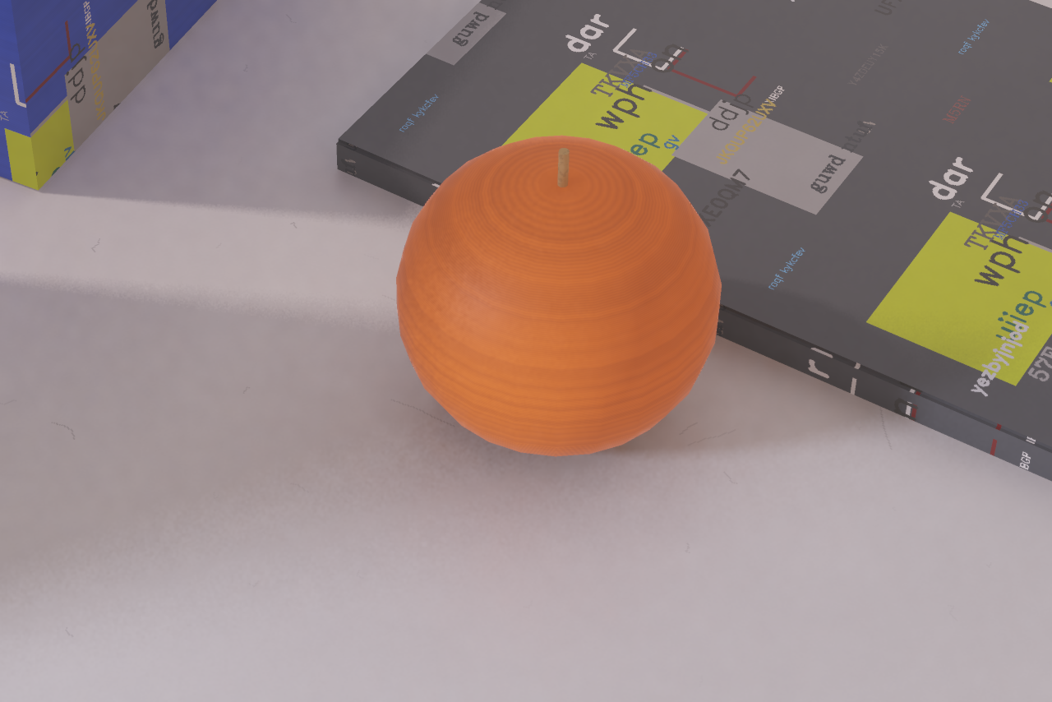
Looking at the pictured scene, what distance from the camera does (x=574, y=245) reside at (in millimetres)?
632

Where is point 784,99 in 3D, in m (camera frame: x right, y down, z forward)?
(0.073, -0.070, 0.763)

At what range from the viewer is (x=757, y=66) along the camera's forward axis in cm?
77.3

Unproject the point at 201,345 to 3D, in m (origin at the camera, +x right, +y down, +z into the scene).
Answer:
(-0.084, -0.001, 0.705)

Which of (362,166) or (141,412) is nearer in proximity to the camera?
(141,412)

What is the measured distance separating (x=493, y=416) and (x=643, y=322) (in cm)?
4.3

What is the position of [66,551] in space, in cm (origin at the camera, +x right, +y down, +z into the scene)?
(-11.1, 4.8, 65.5)

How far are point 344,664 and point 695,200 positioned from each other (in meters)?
0.175

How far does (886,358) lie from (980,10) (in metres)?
0.149

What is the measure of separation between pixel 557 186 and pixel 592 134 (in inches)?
4.42

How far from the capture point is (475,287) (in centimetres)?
63.4

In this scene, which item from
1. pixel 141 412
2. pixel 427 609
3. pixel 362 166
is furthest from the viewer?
pixel 362 166

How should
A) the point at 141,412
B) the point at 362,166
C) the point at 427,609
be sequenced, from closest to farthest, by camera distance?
the point at 427,609
the point at 141,412
the point at 362,166

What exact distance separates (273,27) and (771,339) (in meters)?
0.192

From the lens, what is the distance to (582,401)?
2.094 feet

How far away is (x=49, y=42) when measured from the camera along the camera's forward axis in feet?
2.374

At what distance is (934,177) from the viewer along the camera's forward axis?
0.741 m

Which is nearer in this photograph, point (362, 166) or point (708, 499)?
point (708, 499)

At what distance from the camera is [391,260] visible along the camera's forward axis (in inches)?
28.71

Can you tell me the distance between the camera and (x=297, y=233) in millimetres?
736

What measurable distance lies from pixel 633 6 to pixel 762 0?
0.038 m

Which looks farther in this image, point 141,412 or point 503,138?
point 503,138

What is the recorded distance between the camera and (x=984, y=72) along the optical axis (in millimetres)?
773
